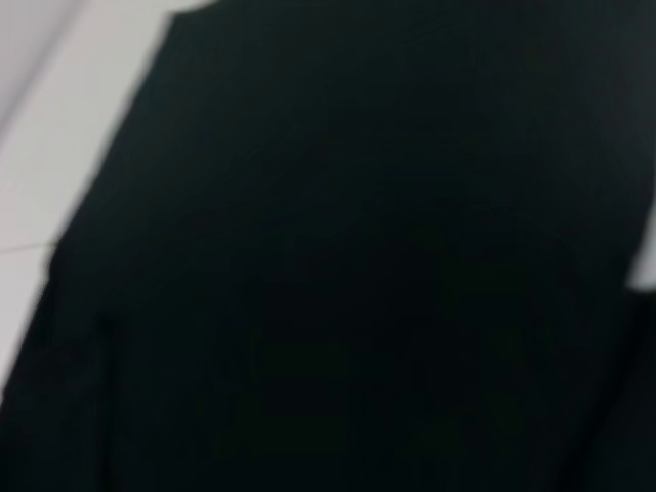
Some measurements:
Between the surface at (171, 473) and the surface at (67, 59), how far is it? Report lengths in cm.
65.0 centimeters
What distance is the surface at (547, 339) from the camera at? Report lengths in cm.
28.3 centimeters
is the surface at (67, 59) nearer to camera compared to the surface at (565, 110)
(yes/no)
No
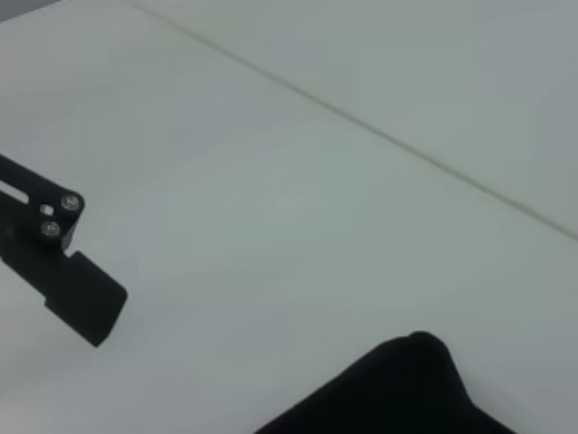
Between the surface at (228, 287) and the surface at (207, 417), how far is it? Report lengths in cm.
7.8 centimeters
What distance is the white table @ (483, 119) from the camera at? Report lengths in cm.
58.4 centimeters
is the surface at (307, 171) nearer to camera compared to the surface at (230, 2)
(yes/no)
Yes
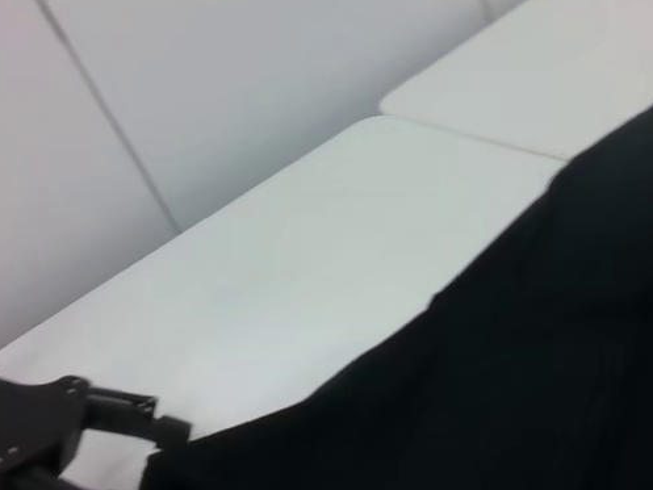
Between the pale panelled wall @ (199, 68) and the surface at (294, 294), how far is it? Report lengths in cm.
27.5 centimeters
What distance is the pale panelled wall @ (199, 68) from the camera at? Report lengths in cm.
71.5 centimeters
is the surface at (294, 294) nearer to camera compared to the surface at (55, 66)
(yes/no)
Yes
